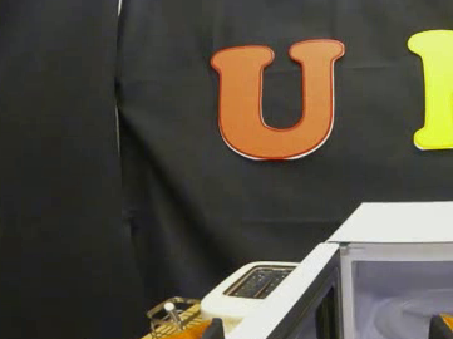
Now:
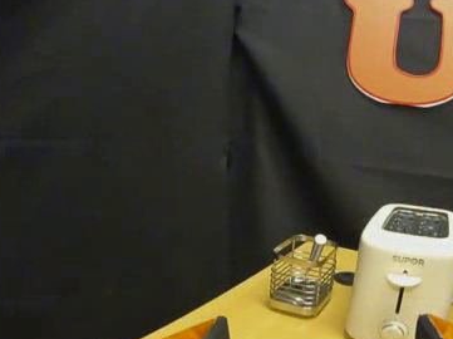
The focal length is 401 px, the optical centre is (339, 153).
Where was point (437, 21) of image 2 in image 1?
[297, 71]
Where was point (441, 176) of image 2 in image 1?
[322, 222]
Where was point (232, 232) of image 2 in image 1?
[147, 291]
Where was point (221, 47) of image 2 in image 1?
[108, 123]
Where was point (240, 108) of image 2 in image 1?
[134, 177]
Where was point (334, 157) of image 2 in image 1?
[221, 214]
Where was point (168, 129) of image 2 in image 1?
[71, 207]
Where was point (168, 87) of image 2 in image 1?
[64, 168]
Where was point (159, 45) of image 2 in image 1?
[49, 131]
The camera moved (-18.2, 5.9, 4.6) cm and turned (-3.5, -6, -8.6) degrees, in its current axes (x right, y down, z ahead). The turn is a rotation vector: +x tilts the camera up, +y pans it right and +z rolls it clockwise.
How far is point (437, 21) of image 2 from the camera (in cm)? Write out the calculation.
In image 1: (297, 71)
Lens distortion: too large to triangulate
Depth by eye: about 82.7 cm
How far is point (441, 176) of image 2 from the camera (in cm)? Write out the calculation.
In image 1: (322, 222)
Lens distortion: too large to triangulate
Depth by eye: about 82.7 cm
